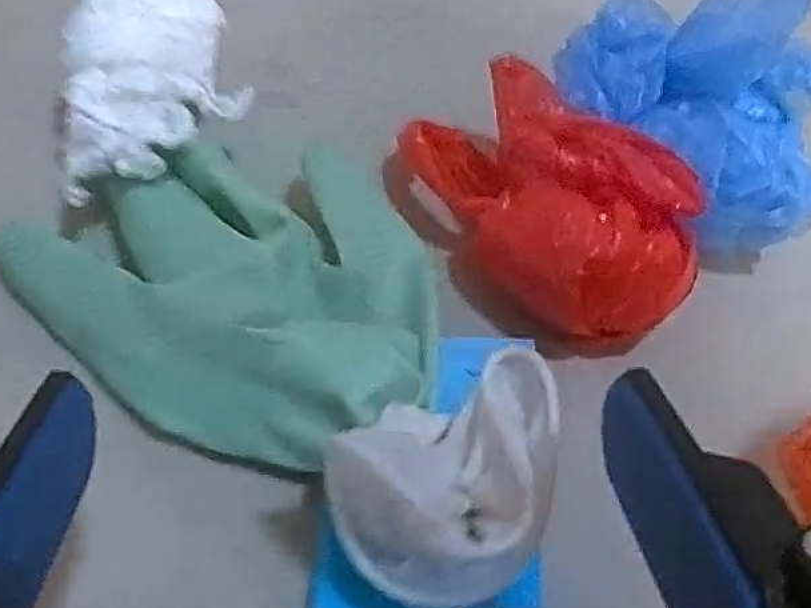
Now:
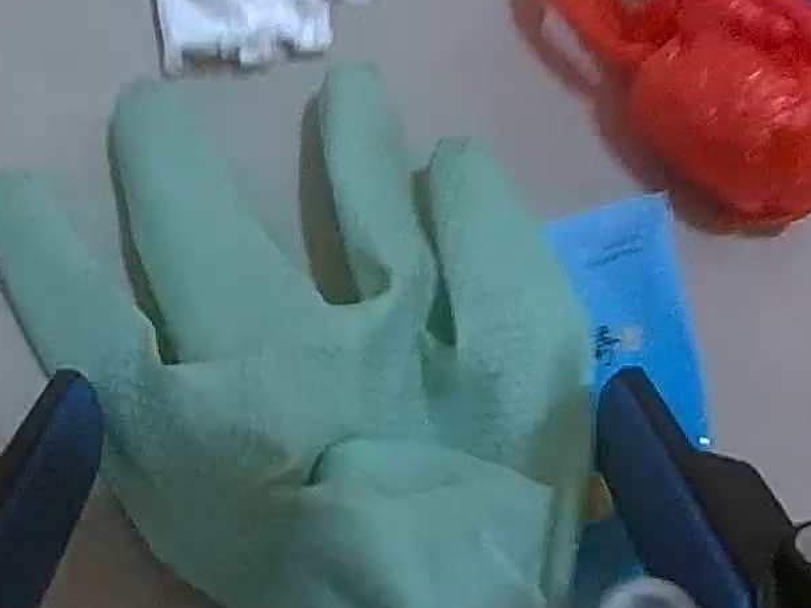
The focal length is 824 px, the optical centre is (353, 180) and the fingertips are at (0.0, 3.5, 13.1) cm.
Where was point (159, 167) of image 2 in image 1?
[77, 294]
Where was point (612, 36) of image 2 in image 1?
[464, 192]
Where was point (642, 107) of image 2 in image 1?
[483, 254]
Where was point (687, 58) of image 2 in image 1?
[516, 206]
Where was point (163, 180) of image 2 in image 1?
[83, 303]
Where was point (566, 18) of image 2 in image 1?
[425, 180]
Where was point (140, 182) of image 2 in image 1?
[62, 306]
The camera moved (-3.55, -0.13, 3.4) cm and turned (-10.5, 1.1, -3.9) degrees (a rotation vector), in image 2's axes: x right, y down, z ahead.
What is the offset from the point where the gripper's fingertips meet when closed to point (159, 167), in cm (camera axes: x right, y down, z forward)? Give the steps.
Match in image 1: (77, 294)
Lens distortion: too large to triangulate
Depth by eye ≈ 15.0 cm
Right of the camera = (x − centre x) × depth ÷ focal length = (159 − 353) × 15.0 ÷ 824 = -3.5 cm
Down from the camera = (y − centre y) × depth ÷ focal length = (167 − 180) × 15.0 ÷ 824 = -0.2 cm
From the fingertips = (right, down, depth) − fingertips = (-3.5, -0.2, 15.0) − (0.0, 3.5, 13.1) = (-3.5, -3.7, 1.9) cm
If I closed now, would that point be between the fingertips? no
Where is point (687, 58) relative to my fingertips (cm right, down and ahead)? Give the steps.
Match in image 1: (516, 206)
Lens distortion: too large to triangulate
Depth by eye ≈ 16.5 cm
Right of the camera ≈ 7.2 cm
Down from the camera ≈ -2.6 cm
From the fingertips = (right, down, depth) − fingertips = (7.2, -2.6, 16.5) − (0.0, 3.5, 13.1) = (7.2, -6.1, 3.4) cm
If I closed now, would that point be between the fingertips? no
